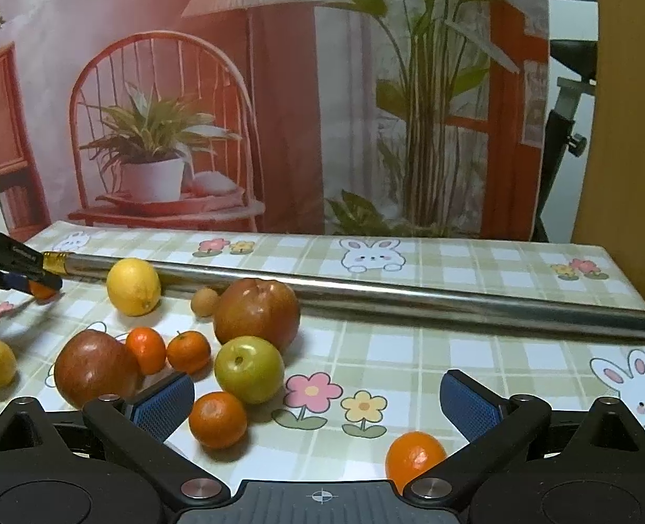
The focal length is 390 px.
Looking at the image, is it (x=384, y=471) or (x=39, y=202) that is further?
(x=39, y=202)

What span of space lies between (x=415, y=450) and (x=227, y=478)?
114 millimetres

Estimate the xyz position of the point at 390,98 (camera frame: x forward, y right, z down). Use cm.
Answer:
(58.3, 10.8, -26.2)

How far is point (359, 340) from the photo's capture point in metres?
0.316

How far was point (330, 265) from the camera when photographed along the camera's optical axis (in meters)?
0.429

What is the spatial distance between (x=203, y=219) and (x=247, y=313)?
49.6 cm

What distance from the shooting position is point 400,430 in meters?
0.233

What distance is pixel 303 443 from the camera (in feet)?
0.757

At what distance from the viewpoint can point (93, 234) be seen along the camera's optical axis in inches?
21.76

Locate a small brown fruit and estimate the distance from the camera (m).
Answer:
(205, 301), 0.346 m

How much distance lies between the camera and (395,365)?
28.8 centimetres

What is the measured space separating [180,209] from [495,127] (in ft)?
1.935

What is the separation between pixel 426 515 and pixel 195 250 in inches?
18.31

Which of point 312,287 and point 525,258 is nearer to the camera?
point 312,287

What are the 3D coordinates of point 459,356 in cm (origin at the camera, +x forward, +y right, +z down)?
(28.9, 10.8, 7.3)

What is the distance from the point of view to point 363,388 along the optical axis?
27.0cm

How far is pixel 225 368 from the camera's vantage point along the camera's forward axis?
0.246m

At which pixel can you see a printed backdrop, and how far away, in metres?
(257, 73), 0.587 metres

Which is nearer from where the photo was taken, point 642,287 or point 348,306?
point 348,306

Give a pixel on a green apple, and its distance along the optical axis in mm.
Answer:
(249, 369), 243 mm

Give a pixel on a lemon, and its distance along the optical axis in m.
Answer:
(134, 285), 0.334 m
